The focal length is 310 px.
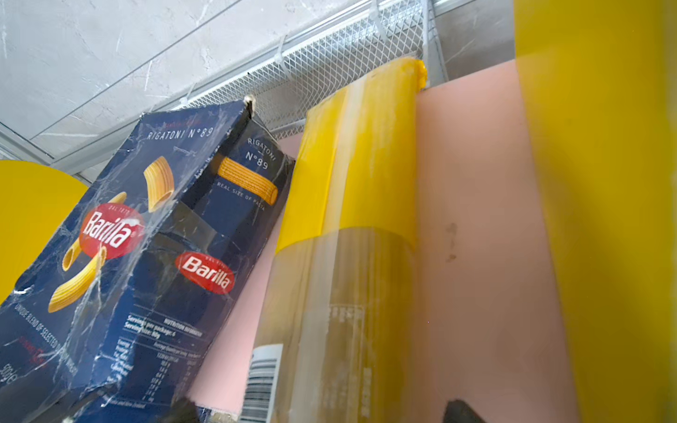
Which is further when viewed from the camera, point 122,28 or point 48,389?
point 122,28

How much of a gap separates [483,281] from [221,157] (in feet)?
0.506

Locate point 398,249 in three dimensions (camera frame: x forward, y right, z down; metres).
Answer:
(0.132, 0.024, 0.015)

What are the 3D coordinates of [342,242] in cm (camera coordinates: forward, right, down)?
(13.4, 0.1, 1.3)

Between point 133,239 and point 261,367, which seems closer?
point 261,367

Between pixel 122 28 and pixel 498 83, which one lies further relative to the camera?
pixel 122 28

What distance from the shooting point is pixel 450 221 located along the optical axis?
0.526 ft

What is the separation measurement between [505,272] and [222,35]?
382 millimetres

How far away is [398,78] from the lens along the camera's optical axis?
199 millimetres

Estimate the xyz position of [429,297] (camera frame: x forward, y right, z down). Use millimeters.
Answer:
(143, 41, 37)

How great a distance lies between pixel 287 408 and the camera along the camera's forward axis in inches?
4.10

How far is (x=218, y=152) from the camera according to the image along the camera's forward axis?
0.602 ft

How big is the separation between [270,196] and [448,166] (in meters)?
0.110

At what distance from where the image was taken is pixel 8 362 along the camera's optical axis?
0.161 metres

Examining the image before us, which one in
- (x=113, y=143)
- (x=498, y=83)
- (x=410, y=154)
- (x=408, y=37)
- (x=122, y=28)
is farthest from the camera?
(x=113, y=143)

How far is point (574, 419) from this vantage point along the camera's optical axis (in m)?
0.102

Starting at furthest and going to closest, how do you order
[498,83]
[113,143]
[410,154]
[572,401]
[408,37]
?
[113,143] > [408,37] > [498,83] > [410,154] > [572,401]

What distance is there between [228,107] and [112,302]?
0.412ft

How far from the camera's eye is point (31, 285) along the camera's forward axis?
0.654ft

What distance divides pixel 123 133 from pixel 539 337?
594 mm

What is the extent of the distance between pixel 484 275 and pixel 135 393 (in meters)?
0.163

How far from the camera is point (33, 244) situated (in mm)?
344

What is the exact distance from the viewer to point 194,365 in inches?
6.42
